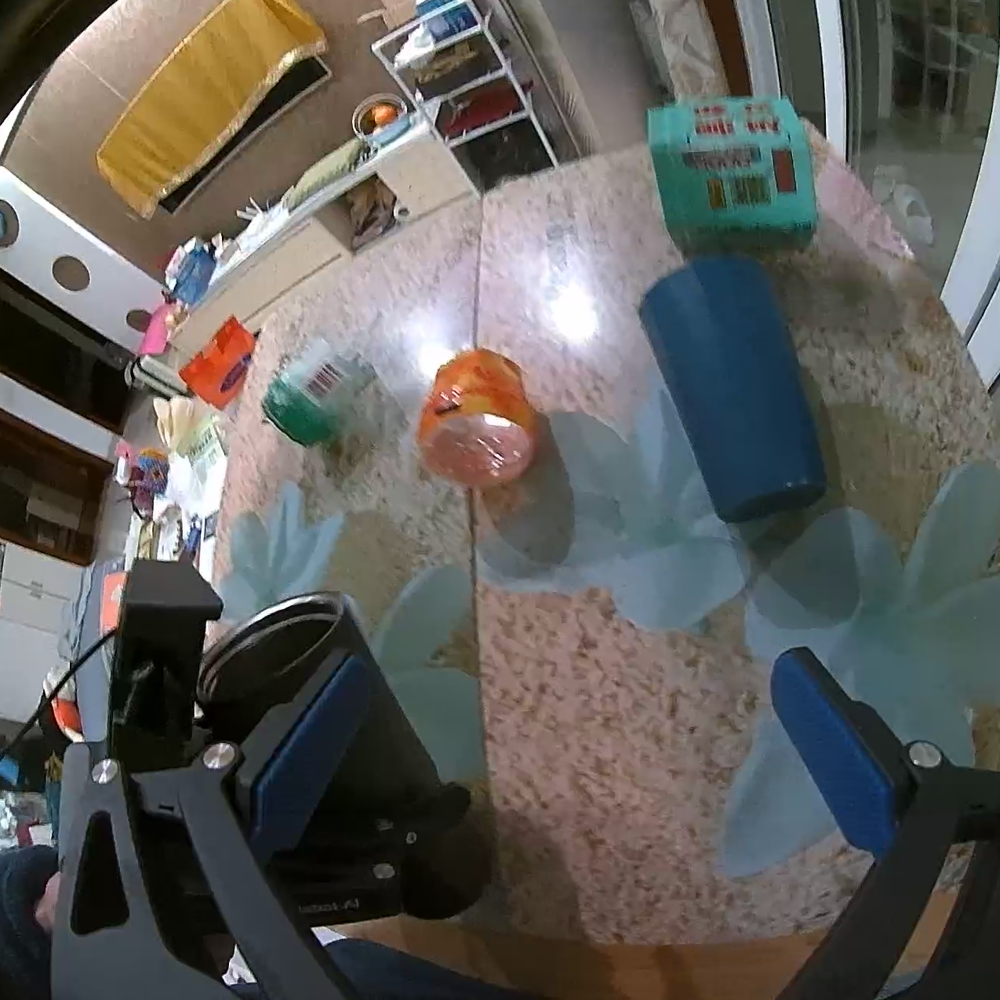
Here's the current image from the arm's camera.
Operator: relative to the blue cup @ (734,389), is the green-capped bottle left or right in the picture?
Robot: left
Operator: Does the black cup @ (287,648) need to move down or up in the image so that it reaches the blue cup @ (734,389)?
Robot: up
Operator: Moving the green-capped bottle toward the teal box @ (730,169): is that a move to the left or to the right in this view?
Robot: right
Operator: in the image, relative to the teal box @ (730,169), is the orange jar left or right?
Robot: left
Operator: To reach the orange jar, which is stationary, would the black cup @ (287,648) move closer to the camera or farther from the camera?
Robot: farther
Operator: Picture-wise, is the black cup @ (287,648) up or down from the orange jar?
Robot: down
Operator: The black cup @ (287,648) is the destination. Which way should the orange jar be pushed: left or right?
Robot: left
Operator: To be placed on the green-capped bottle, does the teal box @ (730,169) have to go down or up in the frame?
Robot: down
